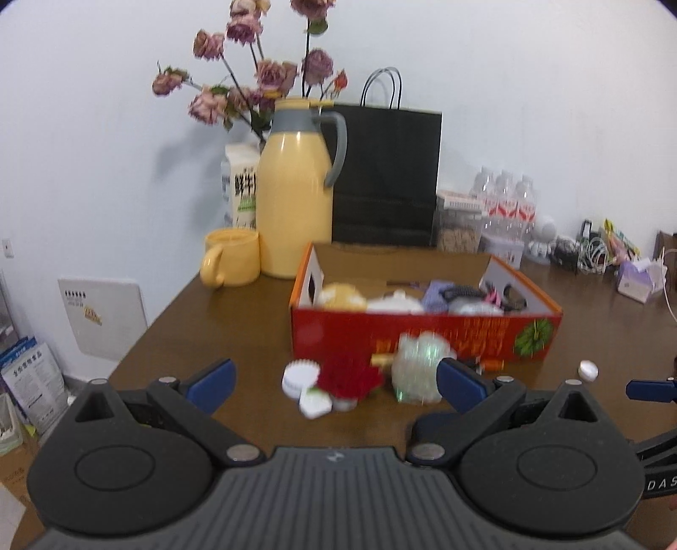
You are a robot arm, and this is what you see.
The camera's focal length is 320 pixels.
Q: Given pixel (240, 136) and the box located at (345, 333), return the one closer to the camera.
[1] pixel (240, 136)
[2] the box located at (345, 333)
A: [2]
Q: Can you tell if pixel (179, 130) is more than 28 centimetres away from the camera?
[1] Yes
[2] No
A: [1]
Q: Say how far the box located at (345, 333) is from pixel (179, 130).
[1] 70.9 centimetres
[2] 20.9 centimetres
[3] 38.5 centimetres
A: [1]
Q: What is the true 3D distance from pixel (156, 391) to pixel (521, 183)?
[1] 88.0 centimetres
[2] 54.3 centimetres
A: [1]
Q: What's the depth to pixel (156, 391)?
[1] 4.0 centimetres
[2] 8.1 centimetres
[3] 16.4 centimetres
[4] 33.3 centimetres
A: [2]
